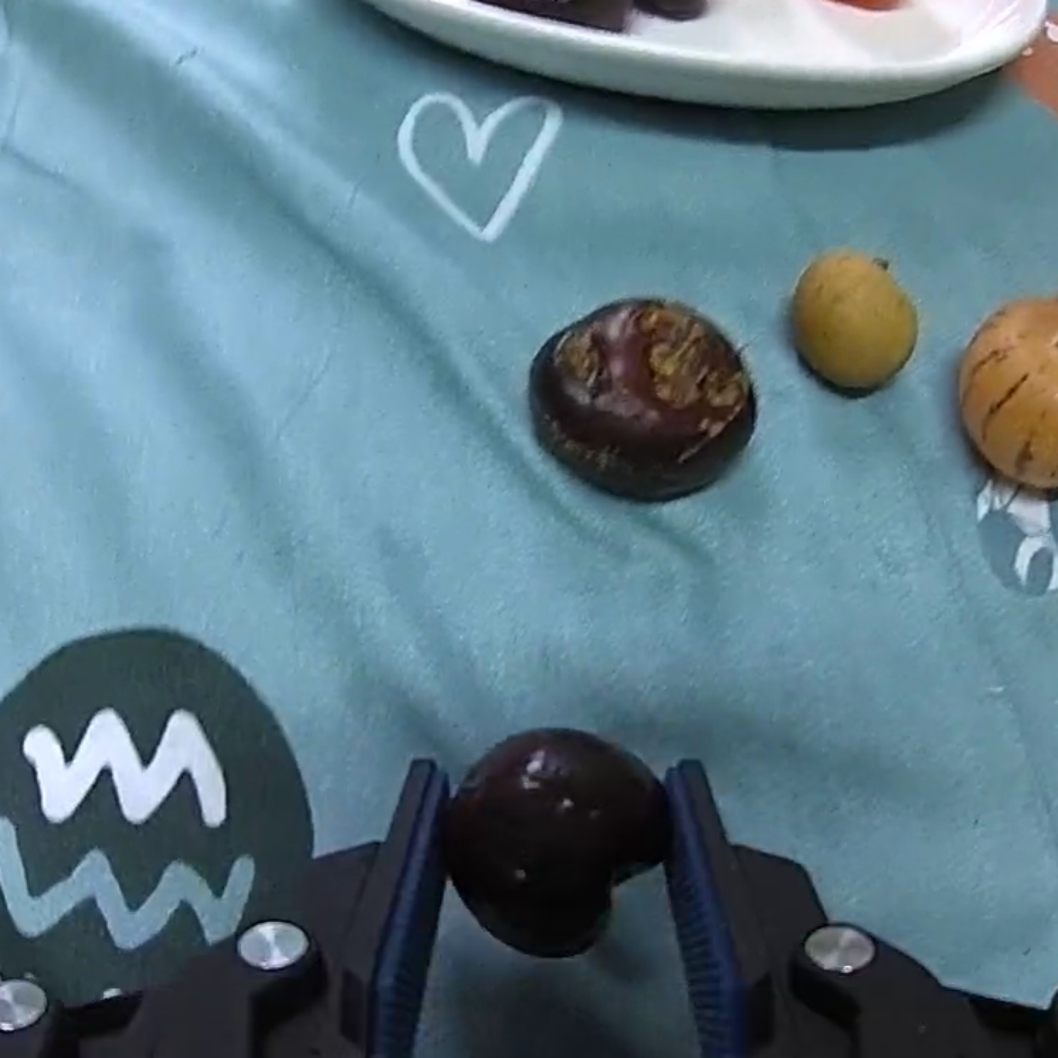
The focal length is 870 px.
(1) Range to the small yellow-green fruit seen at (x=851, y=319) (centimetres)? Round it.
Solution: It's roughly 17 centimetres from the lens.
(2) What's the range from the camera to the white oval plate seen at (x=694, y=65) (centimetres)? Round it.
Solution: Roughly 18 centimetres from the viewpoint.
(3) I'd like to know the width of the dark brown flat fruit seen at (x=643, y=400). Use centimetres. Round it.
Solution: Approximately 4 centimetres.
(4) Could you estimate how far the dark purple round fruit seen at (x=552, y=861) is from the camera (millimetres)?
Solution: Looks like 107 millimetres.
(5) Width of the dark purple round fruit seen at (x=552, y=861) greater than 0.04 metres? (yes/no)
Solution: no
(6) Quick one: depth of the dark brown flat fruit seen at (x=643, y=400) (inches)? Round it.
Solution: Looks like 6 inches.
